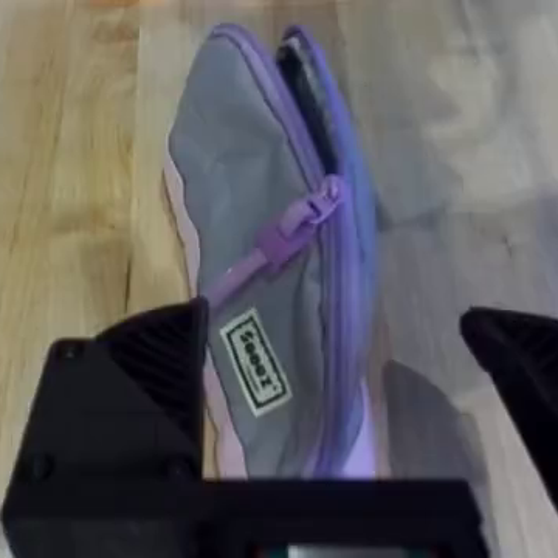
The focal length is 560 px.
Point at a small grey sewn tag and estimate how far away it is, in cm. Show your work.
Pixel: (261, 372)
Endpoints: (234, 317), (275, 408)
Size in pixels = sqrt((275 - 234)^2 + (408 - 317)^2) = 100 px
Physical size ≈ 4.0 cm
Depth = focal length * physical size / size in pixels = 560 * 4.0 / 100 = 22.4 cm
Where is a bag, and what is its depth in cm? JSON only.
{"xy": [267, 172], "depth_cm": 23.8}
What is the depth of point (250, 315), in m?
0.23
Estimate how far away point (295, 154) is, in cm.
22.8
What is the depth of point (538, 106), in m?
0.36
